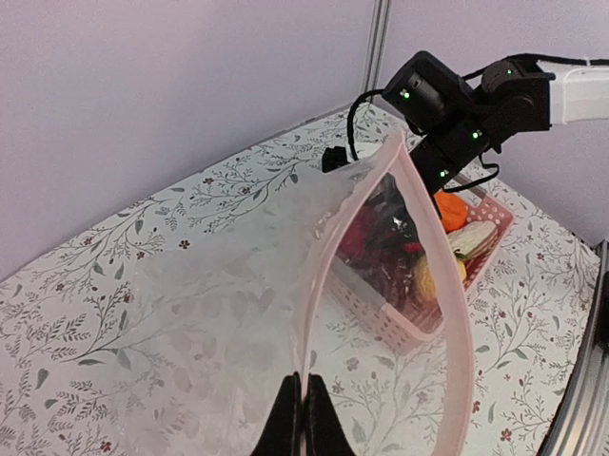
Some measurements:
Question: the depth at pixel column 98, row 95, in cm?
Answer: 38 centimeters.

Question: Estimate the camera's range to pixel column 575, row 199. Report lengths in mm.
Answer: 550 millimeters.

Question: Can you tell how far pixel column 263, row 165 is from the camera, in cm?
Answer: 60 centimeters.

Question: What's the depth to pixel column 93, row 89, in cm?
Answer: 37 centimeters.

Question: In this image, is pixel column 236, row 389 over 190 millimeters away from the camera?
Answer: Yes.

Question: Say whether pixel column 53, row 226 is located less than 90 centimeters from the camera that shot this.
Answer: Yes.

